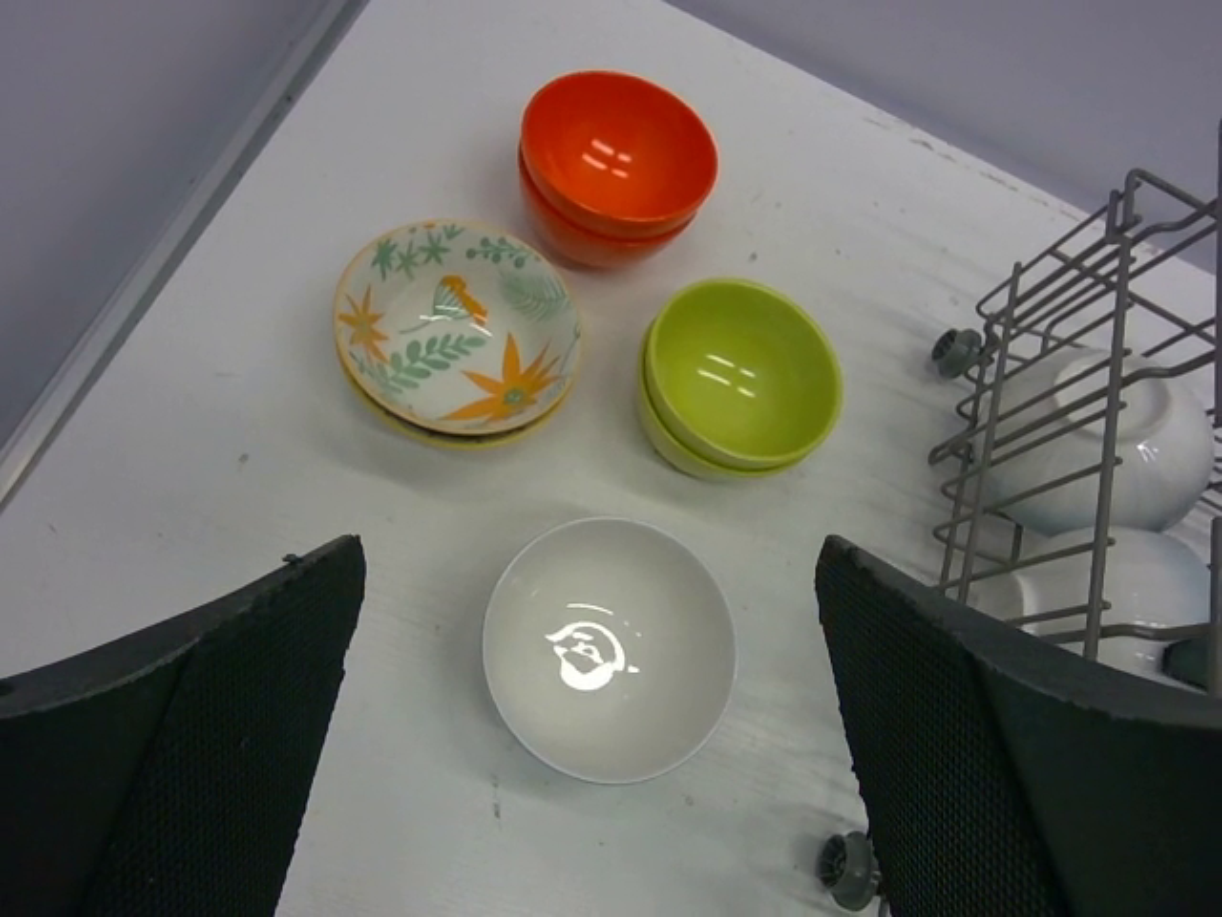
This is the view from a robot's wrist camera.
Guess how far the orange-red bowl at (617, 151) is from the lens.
From the lens, the orange-red bowl at (617, 151) is about 45.8 cm away.
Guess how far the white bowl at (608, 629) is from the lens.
From the lens, the white bowl at (608, 629) is about 38.9 cm away.
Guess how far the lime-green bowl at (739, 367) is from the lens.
From the lens, the lime-green bowl at (739, 367) is about 43.9 cm away.
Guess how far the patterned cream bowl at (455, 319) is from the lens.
From the lens, the patterned cream bowl at (455, 319) is about 41.1 cm away.
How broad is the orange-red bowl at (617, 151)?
The width of the orange-red bowl at (617, 151) is 11.2 cm.
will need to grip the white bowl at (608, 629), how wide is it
In reality, the white bowl at (608, 629) is 11.3 cm wide.
